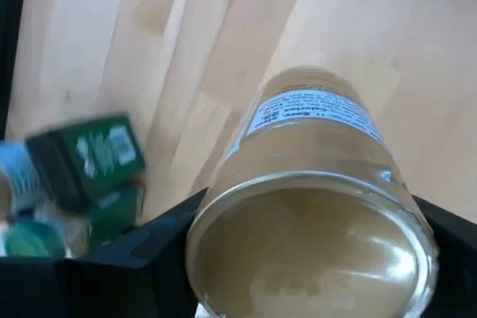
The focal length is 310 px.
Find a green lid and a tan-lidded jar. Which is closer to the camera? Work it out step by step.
Green lid: pixel (32, 240), depth ~ 21.4 cm
Tan-lidded jar: pixel (312, 246), depth ~ 7.8 cm
Depths: 7.8 < 21.4
Closer to the camera: tan-lidded jar
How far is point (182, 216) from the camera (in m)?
0.082
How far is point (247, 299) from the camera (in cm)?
8.6
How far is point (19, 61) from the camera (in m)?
0.307
